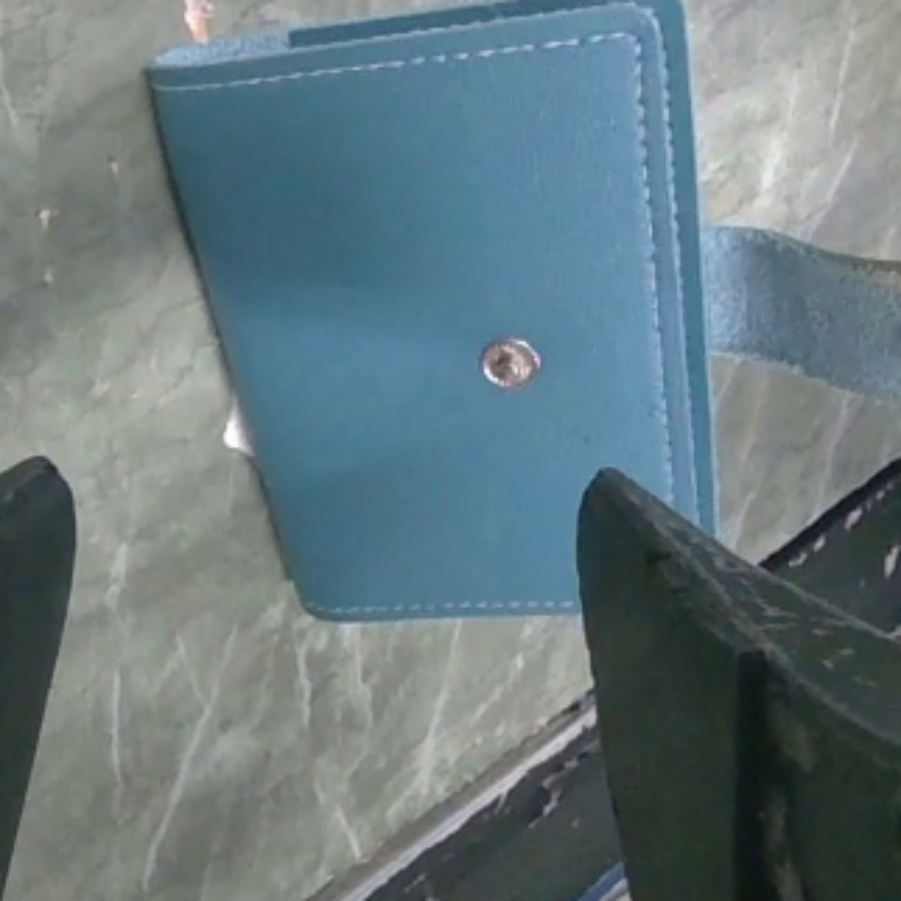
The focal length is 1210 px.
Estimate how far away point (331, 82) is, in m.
0.168
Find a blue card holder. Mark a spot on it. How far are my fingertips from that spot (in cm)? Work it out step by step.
Where the fingertips would meet: pixel (319, 482), depth ≈ 14.9 cm
Blue card holder: pixel (474, 289), depth ≈ 18.1 cm
Ahead = object depth - fingertip depth = 18.1 - 14.9 = 3.2 cm
Right of the fingertips ≈ 2.2 cm
Down from the fingertips ≈ -2.5 cm
Total distance = √(ahead² + right² + down²) = √(3.2² + 2.2² + (-2.5)²) = 4.6 cm
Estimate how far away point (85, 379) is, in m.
0.191
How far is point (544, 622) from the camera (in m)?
0.289
